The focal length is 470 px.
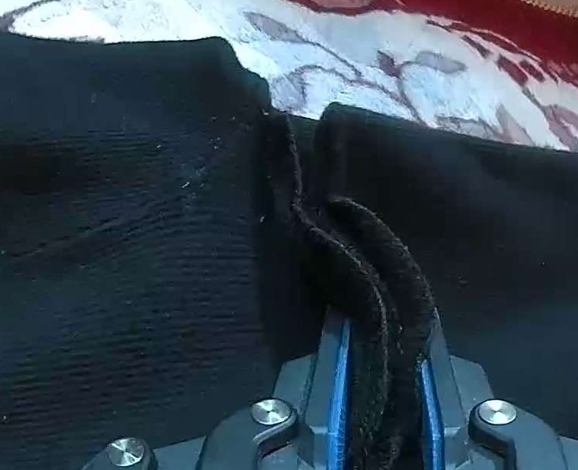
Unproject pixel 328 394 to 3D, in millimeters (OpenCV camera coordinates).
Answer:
(7, 30, 85)

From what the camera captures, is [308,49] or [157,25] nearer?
[157,25]

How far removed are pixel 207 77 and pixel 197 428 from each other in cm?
9.7

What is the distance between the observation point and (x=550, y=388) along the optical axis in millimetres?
122

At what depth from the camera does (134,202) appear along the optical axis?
0.113 m

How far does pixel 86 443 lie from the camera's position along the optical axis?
90 mm

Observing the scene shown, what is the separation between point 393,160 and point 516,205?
0.152 feet

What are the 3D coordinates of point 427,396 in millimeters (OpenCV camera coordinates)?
(25, 31, 83)

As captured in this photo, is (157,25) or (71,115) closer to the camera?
(71,115)

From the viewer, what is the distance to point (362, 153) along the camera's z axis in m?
0.124

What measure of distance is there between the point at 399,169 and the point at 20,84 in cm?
11.0

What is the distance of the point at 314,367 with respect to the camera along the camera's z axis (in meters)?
0.095

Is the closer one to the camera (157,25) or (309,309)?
(309,309)

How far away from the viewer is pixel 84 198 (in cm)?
11.1

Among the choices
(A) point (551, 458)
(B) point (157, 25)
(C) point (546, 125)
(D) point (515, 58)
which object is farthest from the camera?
(D) point (515, 58)

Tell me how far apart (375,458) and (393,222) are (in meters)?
0.062

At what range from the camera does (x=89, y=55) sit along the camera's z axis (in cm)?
13.0

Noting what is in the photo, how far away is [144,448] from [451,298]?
0.091 m

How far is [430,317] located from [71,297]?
8.4 cm

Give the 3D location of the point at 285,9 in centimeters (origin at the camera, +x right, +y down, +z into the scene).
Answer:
(-0.5, -11.7, 22.9)

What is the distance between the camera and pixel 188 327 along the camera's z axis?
107 mm

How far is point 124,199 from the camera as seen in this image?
0.370 feet

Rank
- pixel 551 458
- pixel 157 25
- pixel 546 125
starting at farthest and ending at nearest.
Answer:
1. pixel 546 125
2. pixel 157 25
3. pixel 551 458
